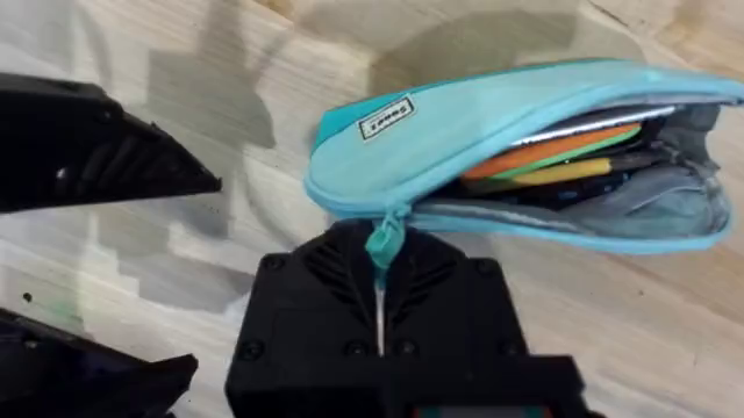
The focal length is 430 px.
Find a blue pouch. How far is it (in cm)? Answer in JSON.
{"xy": [401, 139], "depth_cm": 22.4}
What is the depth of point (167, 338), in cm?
33.6
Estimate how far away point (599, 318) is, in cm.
33.2
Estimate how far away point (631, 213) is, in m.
0.249
